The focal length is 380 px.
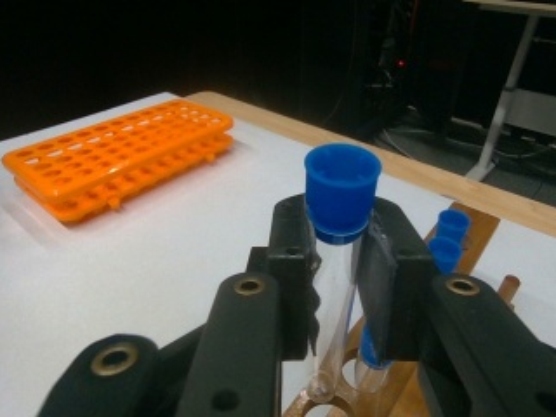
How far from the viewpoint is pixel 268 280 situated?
0.069m

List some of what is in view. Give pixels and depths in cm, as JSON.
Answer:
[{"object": "blue-capped tube", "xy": [337, 252], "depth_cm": 8.4}]

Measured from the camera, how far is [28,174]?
0.395 m

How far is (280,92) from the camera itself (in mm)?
1707

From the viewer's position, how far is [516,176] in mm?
1635

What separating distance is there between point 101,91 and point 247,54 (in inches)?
26.71

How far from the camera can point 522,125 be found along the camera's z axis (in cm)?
150.5

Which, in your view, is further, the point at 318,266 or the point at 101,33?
the point at 101,33

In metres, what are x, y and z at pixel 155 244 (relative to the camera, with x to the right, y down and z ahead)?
(-0.120, 0.035, 0.376)

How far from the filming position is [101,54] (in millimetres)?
1201

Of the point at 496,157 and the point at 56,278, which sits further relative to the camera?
the point at 496,157

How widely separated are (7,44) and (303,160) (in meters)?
0.923

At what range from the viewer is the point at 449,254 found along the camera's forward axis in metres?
0.180

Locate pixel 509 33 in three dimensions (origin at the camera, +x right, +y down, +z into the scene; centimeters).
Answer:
(95.6, -72.0, 149.7)

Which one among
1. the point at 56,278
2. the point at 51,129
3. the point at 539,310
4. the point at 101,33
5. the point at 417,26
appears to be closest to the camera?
the point at 539,310

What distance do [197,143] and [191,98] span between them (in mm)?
327

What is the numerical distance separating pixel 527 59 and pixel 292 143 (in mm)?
1465

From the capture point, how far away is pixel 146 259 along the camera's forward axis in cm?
35.8
